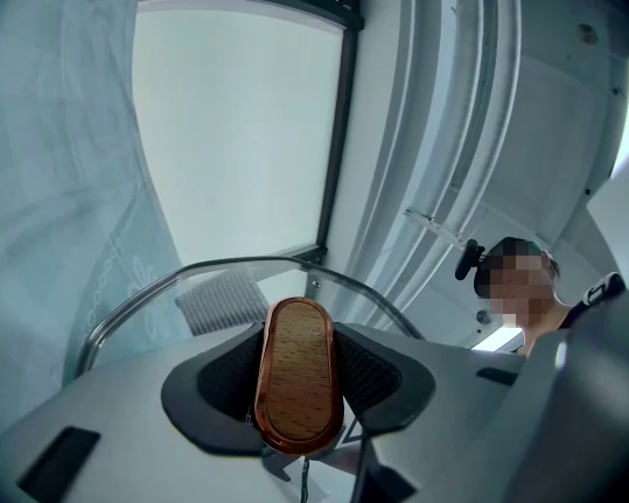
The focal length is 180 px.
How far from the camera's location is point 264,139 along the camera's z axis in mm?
811

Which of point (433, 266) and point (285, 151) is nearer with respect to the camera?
point (285, 151)

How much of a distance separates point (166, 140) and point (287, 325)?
930 millimetres

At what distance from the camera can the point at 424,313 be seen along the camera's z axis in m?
2.396

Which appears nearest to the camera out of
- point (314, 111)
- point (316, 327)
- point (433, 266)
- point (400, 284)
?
point (316, 327)

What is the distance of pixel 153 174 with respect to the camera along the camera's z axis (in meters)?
0.576

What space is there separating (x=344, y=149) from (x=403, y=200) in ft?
1.701

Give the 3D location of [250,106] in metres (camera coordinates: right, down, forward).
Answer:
(-0.302, -0.706, 0.664)

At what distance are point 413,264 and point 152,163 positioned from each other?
5.390 ft

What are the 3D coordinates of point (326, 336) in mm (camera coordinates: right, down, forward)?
(7, 49, 97)

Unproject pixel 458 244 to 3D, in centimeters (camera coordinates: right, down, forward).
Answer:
(82.8, -2.7, 87.8)

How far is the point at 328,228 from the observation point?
1.492 meters

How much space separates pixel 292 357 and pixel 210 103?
96.4 centimetres

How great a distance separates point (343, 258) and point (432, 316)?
1.925m

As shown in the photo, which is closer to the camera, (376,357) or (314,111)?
(376,357)

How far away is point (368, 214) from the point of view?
1195 mm

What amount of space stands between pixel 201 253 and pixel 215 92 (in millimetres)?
896

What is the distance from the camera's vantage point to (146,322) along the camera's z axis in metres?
0.197

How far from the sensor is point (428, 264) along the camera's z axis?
3.513 feet

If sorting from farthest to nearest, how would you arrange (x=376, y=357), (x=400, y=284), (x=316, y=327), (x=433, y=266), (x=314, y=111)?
(x=400, y=284) > (x=433, y=266) > (x=314, y=111) > (x=316, y=327) > (x=376, y=357)

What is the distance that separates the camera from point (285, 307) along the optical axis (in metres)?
0.102

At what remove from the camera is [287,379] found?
79 millimetres
